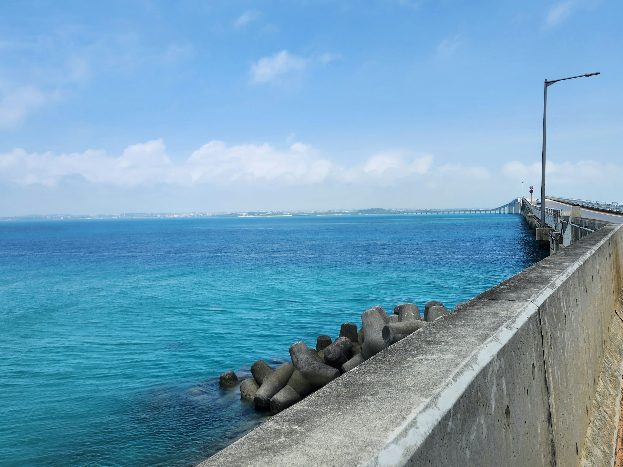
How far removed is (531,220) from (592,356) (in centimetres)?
5592

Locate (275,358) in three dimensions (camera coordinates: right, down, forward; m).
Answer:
(-0.99, 3.37, 13.01)

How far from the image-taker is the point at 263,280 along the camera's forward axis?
95.3ft

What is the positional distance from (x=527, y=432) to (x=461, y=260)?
36530 millimetres

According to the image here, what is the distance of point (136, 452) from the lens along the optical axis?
7.93 m

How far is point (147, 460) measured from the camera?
764 centimetres

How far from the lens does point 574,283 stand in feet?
14.3

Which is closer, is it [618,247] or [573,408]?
[573,408]

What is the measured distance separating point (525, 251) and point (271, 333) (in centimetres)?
3372

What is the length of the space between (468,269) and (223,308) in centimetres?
1760

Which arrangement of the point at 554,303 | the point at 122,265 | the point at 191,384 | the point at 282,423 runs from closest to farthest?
the point at 282,423, the point at 554,303, the point at 191,384, the point at 122,265

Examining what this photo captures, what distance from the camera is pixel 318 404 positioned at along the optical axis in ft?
6.64

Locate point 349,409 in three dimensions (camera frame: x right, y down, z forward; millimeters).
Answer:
(149, 697, 1922)

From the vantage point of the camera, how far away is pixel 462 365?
84.5 inches

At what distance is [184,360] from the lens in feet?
43.7

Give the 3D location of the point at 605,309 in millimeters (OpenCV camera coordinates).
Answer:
(3700, 964, 6312)

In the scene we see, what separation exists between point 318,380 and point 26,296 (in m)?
23.9

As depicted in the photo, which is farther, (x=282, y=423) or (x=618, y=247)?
(x=618, y=247)

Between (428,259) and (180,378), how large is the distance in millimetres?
29439

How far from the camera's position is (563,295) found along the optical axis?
3860 mm

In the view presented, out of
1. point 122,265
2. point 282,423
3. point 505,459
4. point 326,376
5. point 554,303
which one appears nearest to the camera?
point 282,423

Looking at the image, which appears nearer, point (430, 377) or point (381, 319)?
point (430, 377)

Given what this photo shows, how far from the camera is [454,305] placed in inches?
750
